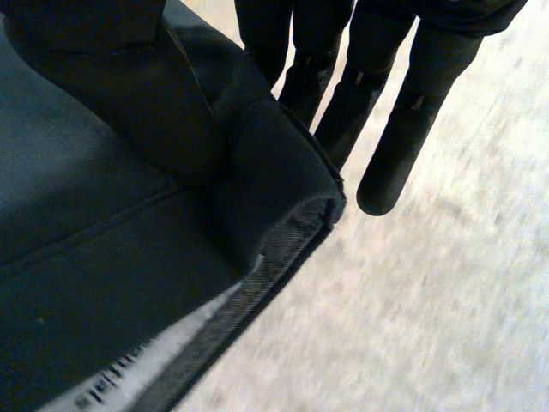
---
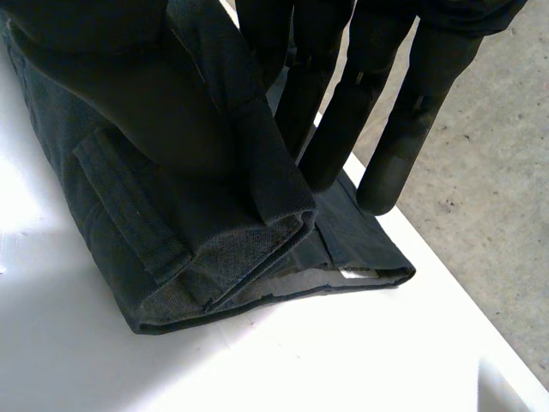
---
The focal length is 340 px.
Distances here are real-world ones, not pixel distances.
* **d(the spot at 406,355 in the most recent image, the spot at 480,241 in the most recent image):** 383 millimeters
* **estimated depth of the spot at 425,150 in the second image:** 612 millimeters
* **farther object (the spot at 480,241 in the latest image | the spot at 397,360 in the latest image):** the spot at 480,241 in the latest image
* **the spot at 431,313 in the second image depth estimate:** 380 millimeters
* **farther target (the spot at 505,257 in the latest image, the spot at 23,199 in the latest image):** the spot at 505,257 in the latest image
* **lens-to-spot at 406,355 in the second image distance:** 281 millimeters
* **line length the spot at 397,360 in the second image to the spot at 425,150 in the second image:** 445 millimeters
